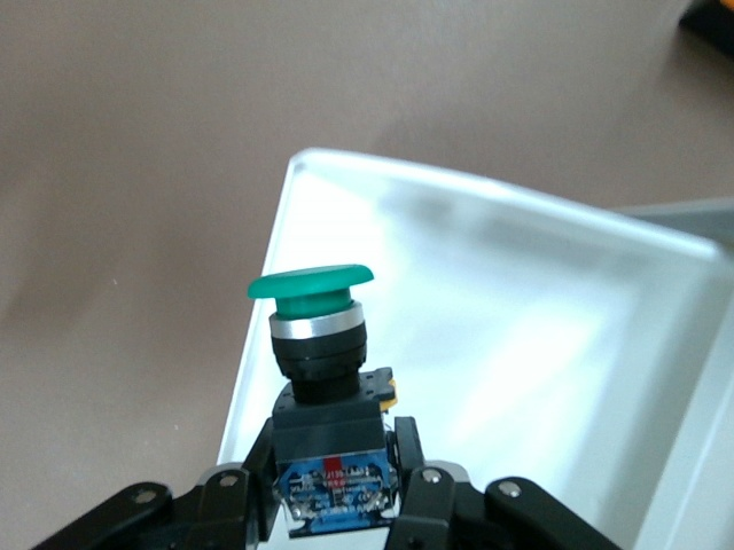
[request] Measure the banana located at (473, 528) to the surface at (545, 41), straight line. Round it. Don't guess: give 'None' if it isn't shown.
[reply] None
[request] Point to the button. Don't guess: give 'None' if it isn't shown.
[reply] (315, 331)
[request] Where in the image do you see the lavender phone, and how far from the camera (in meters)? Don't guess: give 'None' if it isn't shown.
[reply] None
